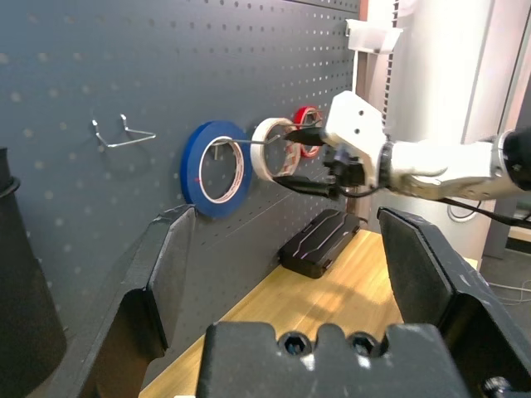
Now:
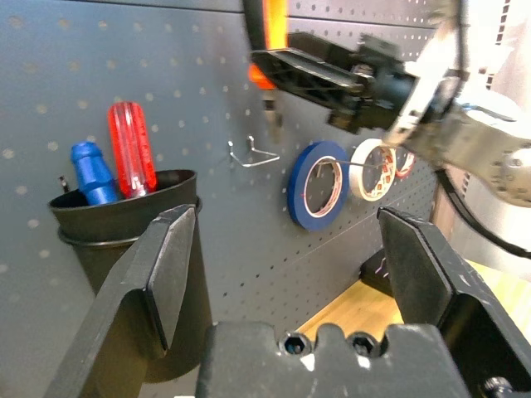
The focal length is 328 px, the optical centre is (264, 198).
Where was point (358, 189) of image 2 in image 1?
[262, 170]
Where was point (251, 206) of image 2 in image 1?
[135, 194]
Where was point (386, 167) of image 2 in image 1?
[290, 148]
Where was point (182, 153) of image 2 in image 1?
[24, 134]
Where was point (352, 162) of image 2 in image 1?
[252, 141]
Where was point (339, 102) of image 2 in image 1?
moved
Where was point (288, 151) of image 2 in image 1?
[175, 132]
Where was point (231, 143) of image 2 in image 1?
[95, 123]
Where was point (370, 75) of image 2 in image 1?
moved
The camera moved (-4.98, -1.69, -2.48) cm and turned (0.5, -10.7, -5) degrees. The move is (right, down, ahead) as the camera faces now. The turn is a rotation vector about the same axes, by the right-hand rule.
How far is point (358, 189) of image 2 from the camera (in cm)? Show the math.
Match in image 1: (262, 170)
Lens distortion: small
With the camera's turn undone = (262, 170) rotated by (-0.5, 10.7, 5) degrees = (326, 175)
Shift in x = 326 − 358 = -32 px
Pixels from centre = 326 − 264 = 62 px
Depth = (focal length × move right − pixels from centre × move ahead) / shift = (328 × (-4.98) − 62 × (-2.48)) / (-32) = (-1633.44 − (-153.76)) / (-32) = -1479.68 / (-32) = 46.2 cm
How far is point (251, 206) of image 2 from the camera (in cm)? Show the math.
Match in image 1: (135, 194)
Lens distortion: small
With the camera's turn undone = (135, 194) rotated by (-0.5, 10.7, 5) degrees = (202, 189)
Shift in x = 202 − 251 = -49 px
Pixels from centre = 202 − 264 = -62 px
Depth = (focal length × move right − pixels from centre × move ahead) / shift = (328 × (-4.98) − (-62) × (-2.48)) / (-49) = (-1633.44 − 153.76) / (-49) = -1787.2 / (-49) = 36.5 cm
